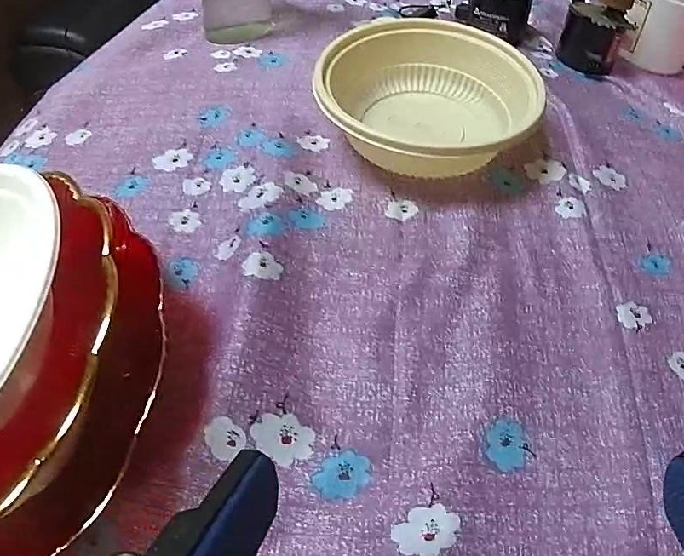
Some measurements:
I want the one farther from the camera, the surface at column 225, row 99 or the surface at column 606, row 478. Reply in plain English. The surface at column 225, row 99 is deeper.
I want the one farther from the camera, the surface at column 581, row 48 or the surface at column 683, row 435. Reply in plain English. The surface at column 581, row 48 is deeper.
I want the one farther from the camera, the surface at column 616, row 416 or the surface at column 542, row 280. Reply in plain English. The surface at column 542, row 280 is deeper.
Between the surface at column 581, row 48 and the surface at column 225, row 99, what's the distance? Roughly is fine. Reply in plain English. Close to 306 mm.
